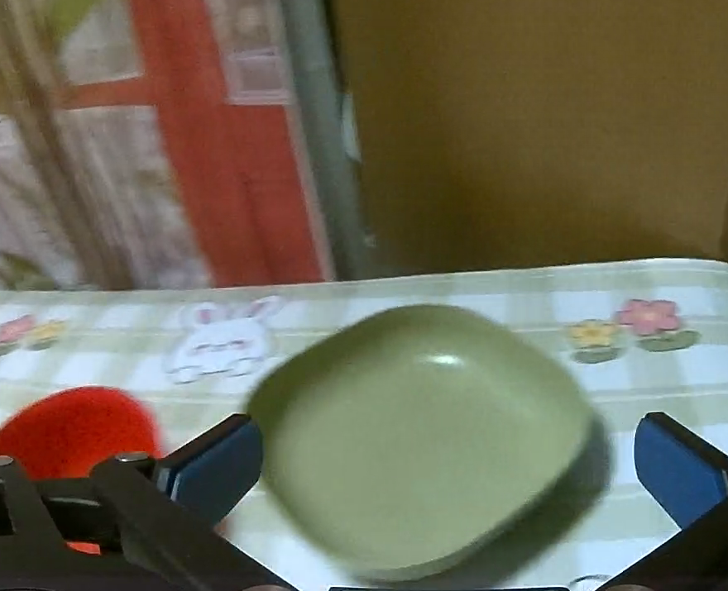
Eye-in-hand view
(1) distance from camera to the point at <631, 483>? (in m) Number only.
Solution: 0.257
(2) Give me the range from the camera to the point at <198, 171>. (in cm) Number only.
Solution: 44.8
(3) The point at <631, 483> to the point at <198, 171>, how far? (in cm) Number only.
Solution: 36.0
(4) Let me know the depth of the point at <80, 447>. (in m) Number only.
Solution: 0.308
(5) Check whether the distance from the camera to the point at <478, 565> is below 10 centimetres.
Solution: no
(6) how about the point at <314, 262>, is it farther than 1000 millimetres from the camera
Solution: no
